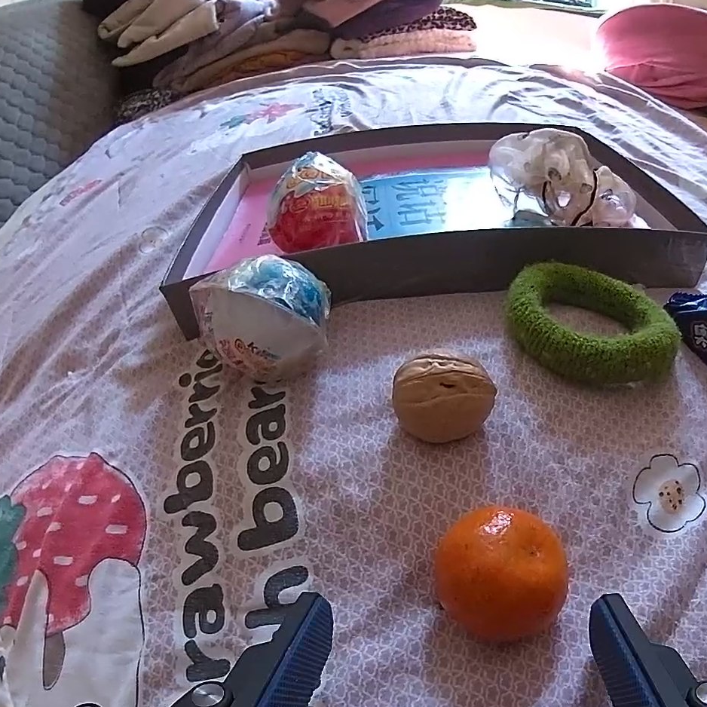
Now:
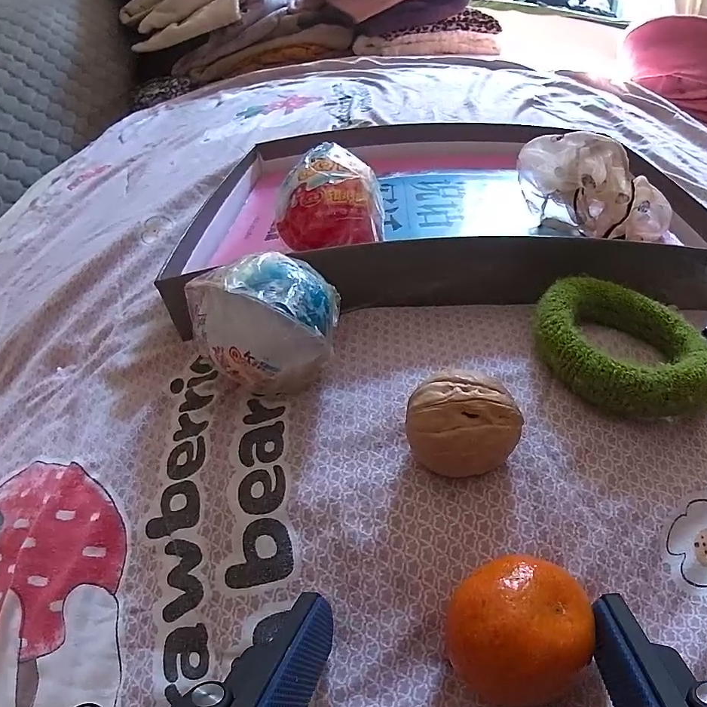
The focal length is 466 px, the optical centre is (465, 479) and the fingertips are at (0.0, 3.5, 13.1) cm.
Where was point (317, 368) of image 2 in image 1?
[313, 356]
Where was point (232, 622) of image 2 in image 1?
[245, 580]
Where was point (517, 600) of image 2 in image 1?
[495, 543]
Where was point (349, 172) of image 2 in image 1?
[333, 179]
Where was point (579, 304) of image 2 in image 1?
[547, 287]
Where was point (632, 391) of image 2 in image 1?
[593, 360]
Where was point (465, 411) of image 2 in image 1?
[443, 382]
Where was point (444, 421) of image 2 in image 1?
[425, 392]
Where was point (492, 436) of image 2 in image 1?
[468, 404]
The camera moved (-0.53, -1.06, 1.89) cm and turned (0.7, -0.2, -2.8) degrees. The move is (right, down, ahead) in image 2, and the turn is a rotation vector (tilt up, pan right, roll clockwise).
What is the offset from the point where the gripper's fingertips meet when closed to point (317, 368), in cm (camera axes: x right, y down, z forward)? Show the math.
In image 1: (313, 356)
Lens distortion: too large to triangulate
Depth ≈ 15.3 cm
Right of the camera ≈ -5.1 cm
Down from the camera ≈ -3.9 cm
Offset = (right, down, depth) − fingertips = (-5.1, -3.9, 15.3) − (0.0, 3.5, 13.1) = (-5.1, -7.4, 2.2) cm
Is that point where the fingertips would close? no
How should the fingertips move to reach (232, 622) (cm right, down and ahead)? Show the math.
In image 1: (245, 580)
Lens distortion: too large to triangulate
Depth ≈ 11.9 cm
Right of the camera ≈ -6.8 cm
Down from the camera ≈ 4.2 cm
Offset = (right, down, depth) − fingertips = (-6.8, 4.2, 11.9) − (0.0, 3.5, 13.1) = (-6.8, 0.7, -1.2) cm
Is that point where the fingertips would close? no
